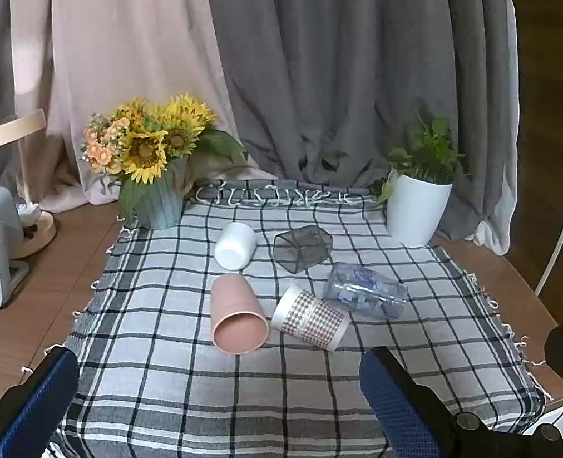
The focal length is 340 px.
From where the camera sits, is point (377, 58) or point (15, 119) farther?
point (377, 58)

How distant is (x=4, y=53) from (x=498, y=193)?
48.78 inches

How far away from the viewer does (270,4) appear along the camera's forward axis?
584 millimetres

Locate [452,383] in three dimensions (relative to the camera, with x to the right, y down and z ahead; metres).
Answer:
(0.252, 0.207, 0.405)

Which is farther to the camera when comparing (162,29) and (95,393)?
(162,29)

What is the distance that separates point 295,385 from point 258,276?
23.0 centimetres

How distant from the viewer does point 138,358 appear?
404mm

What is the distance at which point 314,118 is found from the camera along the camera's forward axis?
2.463 ft

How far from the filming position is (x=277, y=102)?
71.5 cm

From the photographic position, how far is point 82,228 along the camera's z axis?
0.691 metres

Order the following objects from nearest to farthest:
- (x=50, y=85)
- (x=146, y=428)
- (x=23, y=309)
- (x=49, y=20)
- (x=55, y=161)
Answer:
(x=146, y=428)
(x=23, y=309)
(x=49, y=20)
(x=50, y=85)
(x=55, y=161)

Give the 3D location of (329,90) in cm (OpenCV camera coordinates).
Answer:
(11.8, -31.1, 72.9)

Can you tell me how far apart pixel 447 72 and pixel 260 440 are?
0.760m

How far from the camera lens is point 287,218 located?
0.782 metres

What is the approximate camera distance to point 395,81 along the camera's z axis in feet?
2.334

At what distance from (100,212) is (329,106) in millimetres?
606

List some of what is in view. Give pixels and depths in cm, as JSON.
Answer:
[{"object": "sunflower vase", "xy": [159, 203], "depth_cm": 66.5}, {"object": "plaid cloth", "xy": [223, 409], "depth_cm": 35.6}]

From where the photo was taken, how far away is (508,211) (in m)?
0.703
